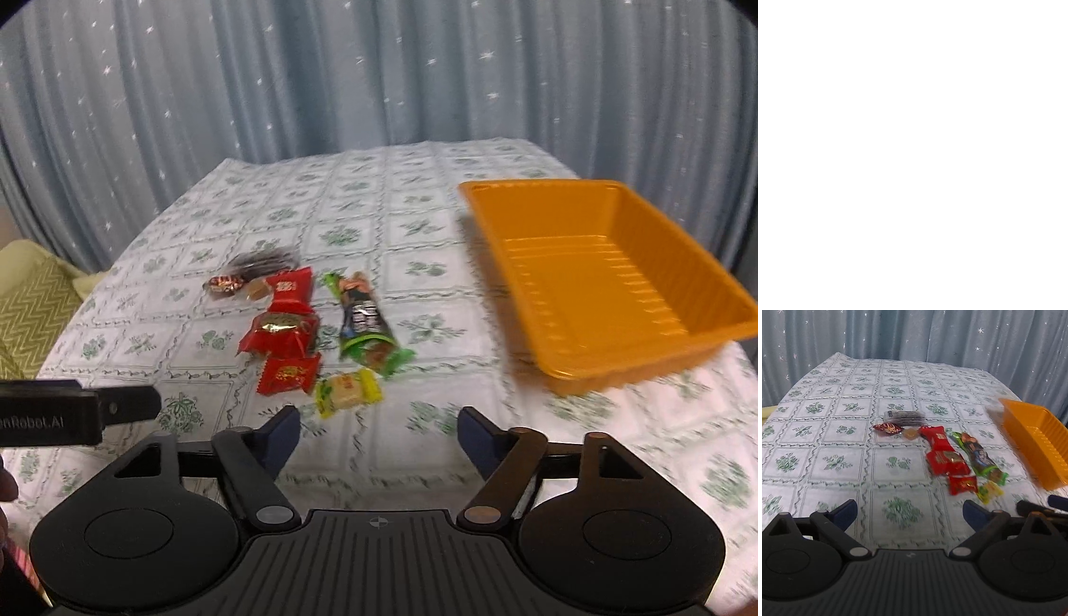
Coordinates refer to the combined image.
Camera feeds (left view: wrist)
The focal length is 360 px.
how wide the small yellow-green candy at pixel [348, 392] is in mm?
25

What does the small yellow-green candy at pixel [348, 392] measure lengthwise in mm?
48

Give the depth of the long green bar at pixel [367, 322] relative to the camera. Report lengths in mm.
283

